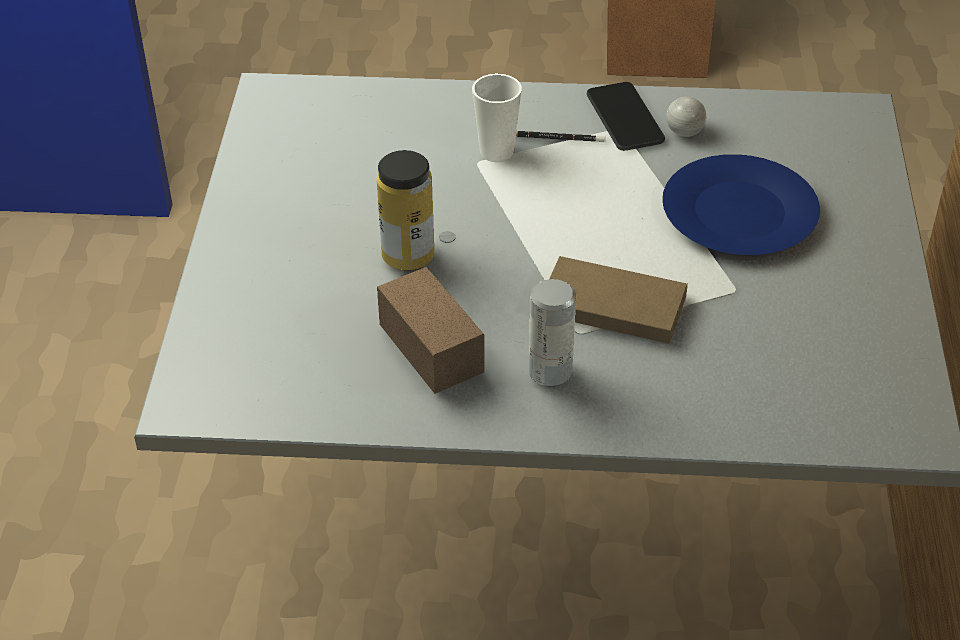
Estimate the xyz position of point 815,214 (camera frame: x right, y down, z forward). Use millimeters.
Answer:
(446, -140, 2102)

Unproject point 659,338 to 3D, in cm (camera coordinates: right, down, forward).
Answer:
(22.1, 2.3, 194.9)

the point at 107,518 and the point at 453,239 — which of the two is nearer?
the point at 453,239

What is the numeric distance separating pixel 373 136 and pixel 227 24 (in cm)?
170.4

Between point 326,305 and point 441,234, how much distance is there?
196 mm

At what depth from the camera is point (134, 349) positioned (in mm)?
3037

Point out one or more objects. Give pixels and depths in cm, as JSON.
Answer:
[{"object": "ball", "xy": [686, 116], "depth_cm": 221.1}, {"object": "plate", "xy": [741, 204], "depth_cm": 213.5}]

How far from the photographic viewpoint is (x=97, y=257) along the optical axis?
322.8 cm

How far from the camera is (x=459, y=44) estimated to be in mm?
3766

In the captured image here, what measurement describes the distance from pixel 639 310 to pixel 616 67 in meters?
1.791

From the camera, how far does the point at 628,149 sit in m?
2.225

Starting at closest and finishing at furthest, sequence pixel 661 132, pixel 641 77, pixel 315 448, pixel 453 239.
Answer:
pixel 315 448
pixel 453 239
pixel 661 132
pixel 641 77

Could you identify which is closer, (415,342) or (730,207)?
(415,342)

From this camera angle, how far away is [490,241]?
82.41 inches

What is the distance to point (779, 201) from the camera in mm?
2139

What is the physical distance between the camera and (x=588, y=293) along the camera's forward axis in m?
1.982

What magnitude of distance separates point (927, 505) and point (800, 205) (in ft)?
2.051

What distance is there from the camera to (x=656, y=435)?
184.5 centimetres
